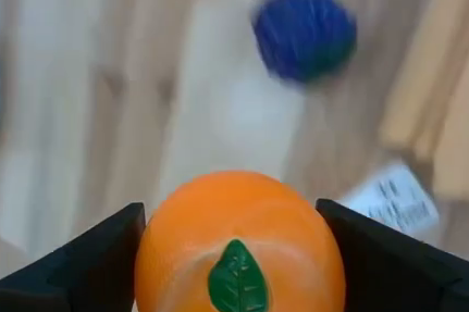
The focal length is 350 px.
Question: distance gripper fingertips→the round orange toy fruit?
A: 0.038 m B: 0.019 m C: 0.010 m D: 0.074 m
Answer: A: 0.038 m

